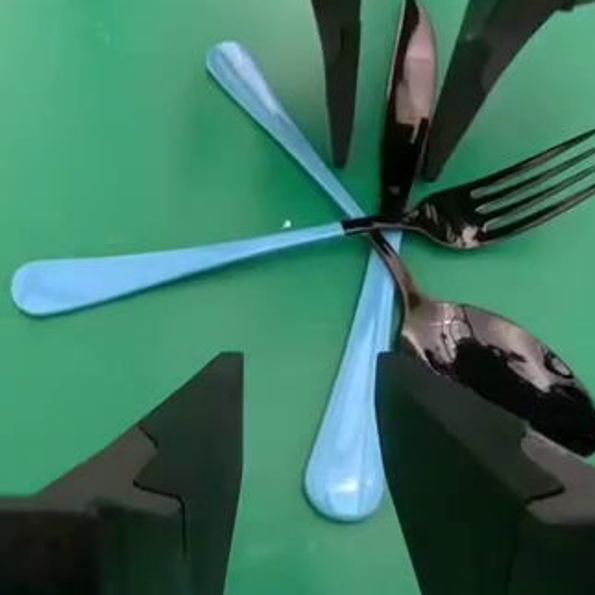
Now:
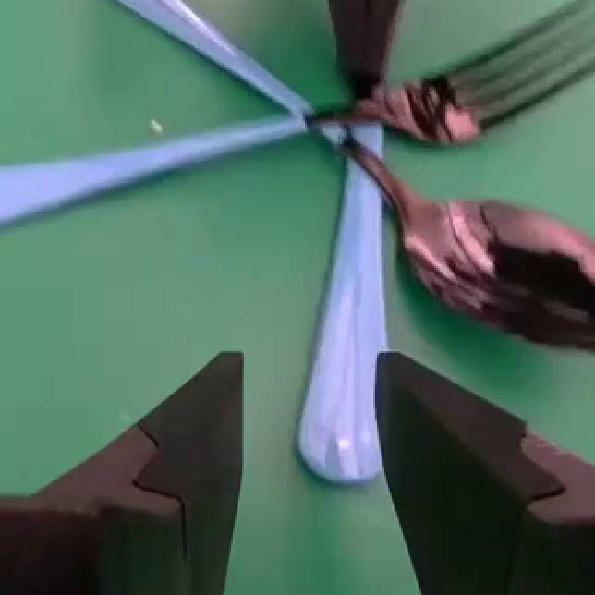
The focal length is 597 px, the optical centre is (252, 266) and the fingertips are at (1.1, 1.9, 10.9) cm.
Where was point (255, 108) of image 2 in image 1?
[326, 207]
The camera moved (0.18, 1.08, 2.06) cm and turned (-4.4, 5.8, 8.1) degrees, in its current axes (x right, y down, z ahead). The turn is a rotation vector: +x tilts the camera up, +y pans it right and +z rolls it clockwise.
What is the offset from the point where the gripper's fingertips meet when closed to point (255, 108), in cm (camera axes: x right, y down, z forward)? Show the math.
In image 1: (326, 207)
Lens distortion: small
Without the rotation = (326, 207) rotated by (4.4, -5.8, -8.1) degrees = (254, 155)
Shift in y = 155 − 108 = 47 px
Pixels from centre = 155 − 266 = -111 px
Depth = (focal length × move down − pixels from centre × move ahead) / shift = (597 × 1.08 − (-111) × 2.06) / 47 = (644.76 − (-228.66)) / 47 = 873.42 / 47 = 18.6 cm
Right of the camera = (x − centre x) × depth / focal length = (255 − 252) × 18.6 / 597 = 0.1 cm
Down from the camera = (y − centre y) × depth / focal length = (108 − 266) × 18.6 / 597 = -4.9 cm
From the fingertips = (right, down, depth) − fingertips = (0.1, -4.9, 18.6) − (1.1, 1.9, 10.9) = (-1.0, -6.8, 7.7) cm
Would closing now pinch that exact spot? no
